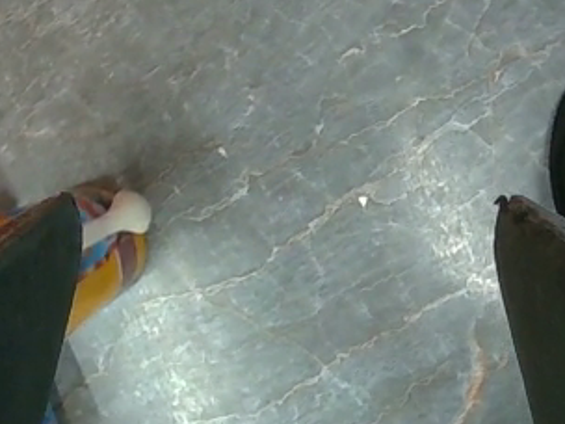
How far are the spot at pixel [116, 127] and the spot at pixel [166, 257] from each other? Give it in cm.
Answer:
7.6 centimeters.
What's the camera depth reading for the spot at pixel [116, 127]? Give it in cm.
Answer:
39.2 centimeters.
Depth to the spot at pixel [134, 225], please. Give it in cm.
Answer:
36.2 centimeters.
What's the z-distance of the spot at pixel [240, 36] from the camera? Give it in cm.
Answer:
37.9 centimeters.
Kindly provide the distance between the spot at pixel [240, 36] and the spot at pixel [458, 129]. Give it in cm.
Answer:
12.5 centimeters.
